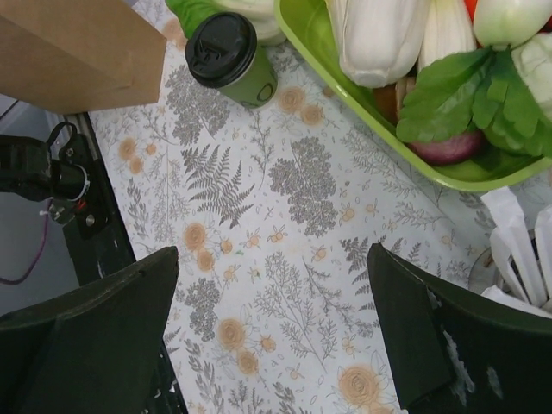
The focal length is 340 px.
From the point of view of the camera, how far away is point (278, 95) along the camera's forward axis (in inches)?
18.70

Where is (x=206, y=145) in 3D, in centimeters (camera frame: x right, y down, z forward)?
(-10.5, -9.9, 51.2)

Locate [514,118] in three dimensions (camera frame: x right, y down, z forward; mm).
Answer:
(169, -65, 238)

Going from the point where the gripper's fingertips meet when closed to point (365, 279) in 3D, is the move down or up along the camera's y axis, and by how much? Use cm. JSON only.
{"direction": "down", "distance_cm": 6.0}

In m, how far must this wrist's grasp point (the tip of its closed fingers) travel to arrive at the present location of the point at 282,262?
0.290

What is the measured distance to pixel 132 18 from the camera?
51.3 centimetres

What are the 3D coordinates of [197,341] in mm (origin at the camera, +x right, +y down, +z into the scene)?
(-110, 181, 469)

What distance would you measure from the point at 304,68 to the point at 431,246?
0.285 m

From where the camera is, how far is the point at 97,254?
57.3 centimetres

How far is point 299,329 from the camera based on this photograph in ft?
1.357

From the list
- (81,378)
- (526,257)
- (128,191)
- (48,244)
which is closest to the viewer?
(81,378)

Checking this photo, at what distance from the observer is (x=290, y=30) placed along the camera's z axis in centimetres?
38.8

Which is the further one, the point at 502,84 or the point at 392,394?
the point at 392,394

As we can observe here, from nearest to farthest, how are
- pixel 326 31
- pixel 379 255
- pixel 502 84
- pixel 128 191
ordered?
pixel 379 255 < pixel 502 84 < pixel 326 31 < pixel 128 191

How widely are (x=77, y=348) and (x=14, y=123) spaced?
0.884 metres

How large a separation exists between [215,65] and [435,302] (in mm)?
355

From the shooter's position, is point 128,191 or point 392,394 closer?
point 392,394

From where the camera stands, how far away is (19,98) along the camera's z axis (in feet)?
1.934

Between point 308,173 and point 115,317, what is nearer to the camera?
point 115,317

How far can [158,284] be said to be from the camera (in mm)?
125

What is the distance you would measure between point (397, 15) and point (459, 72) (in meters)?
0.069

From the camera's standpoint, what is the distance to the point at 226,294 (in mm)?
462

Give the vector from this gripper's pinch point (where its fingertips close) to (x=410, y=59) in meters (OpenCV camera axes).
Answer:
(0.118, -0.150, 0.143)

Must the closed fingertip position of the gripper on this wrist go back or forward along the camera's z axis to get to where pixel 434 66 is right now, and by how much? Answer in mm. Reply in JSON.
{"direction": "forward", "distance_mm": 126}

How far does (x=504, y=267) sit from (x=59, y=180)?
1.970 feet

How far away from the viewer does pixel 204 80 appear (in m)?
0.389

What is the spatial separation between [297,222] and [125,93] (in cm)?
35.5
